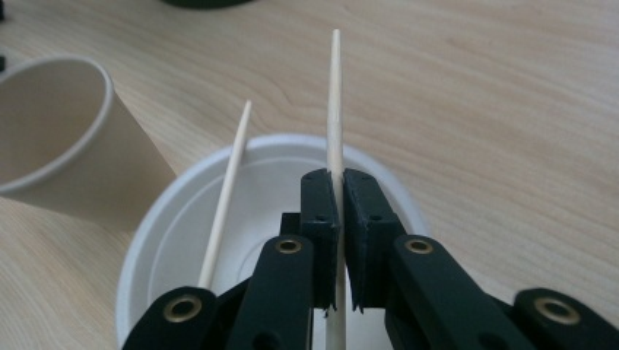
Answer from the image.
Need the farther of the paper cup @ column 59, row 139 and the point at column 481, row 304 from the camera. Format: JSON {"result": "paper cup @ column 59, row 139"}
Depth of the point at column 354, row 165 from the viewer (centimeters)? Format: JSON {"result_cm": 14.7}
So how far away from us is the point at column 447, row 271 in this picture (centimeters)? Format: JSON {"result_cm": 6.3}
Between the point at column 298, row 149 and the point at column 447, row 271, what's the distance (centimeters)? Format: JSON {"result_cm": 10.7}
Which sits closer to the camera, the point at column 78, row 168 or the point at column 546, row 47, in this frame? Format: JSON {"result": "point at column 78, row 168"}
Of the two, the point at column 85, row 253 and the point at column 298, row 149, which one is farther back? Format: JSON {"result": "point at column 85, row 253"}
how far apart the point at column 546, row 47 and the paper cup @ column 59, row 139
Answer in centimeters. Format: JSON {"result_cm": 32.3}
